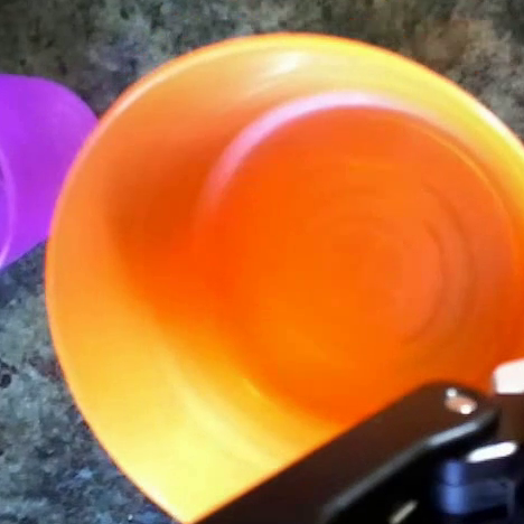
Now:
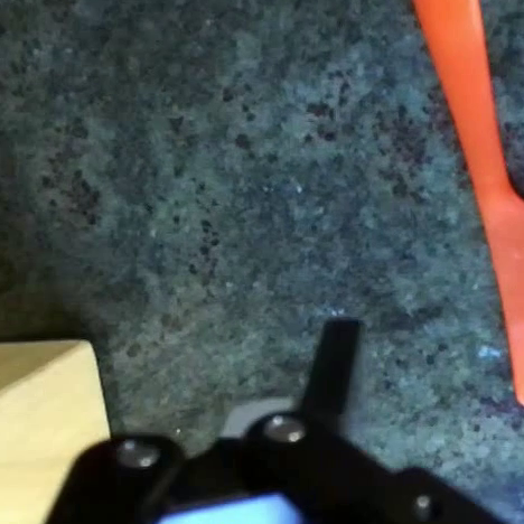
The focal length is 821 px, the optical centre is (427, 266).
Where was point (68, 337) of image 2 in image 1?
out of view
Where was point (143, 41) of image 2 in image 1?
out of view
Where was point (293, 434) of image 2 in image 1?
on the gripper
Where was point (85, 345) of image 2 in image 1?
out of view
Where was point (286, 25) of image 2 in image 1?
out of view
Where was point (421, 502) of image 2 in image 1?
on the gripper
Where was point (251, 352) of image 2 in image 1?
out of view
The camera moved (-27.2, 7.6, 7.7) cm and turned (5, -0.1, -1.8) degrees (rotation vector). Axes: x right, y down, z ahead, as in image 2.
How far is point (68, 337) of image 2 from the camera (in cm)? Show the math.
Match in image 1: out of view, so can't triangulate
Estimated depth ≈ 33.1 cm
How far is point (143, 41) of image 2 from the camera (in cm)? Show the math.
Match in image 1: out of view, so can't triangulate
Estimated depth ≈ 30.2 cm
